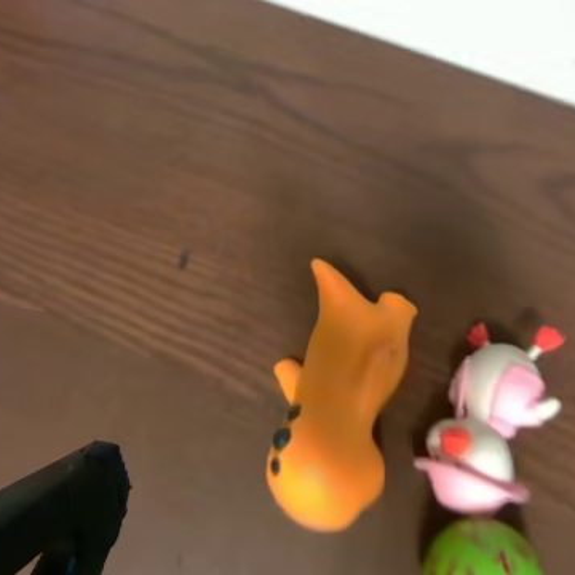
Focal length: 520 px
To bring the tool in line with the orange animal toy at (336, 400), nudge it left.
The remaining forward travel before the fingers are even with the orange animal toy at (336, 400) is 16.2 centimetres.
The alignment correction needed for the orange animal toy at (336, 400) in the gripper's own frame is 1.5 centimetres to the left and 11.1 centimetres down.
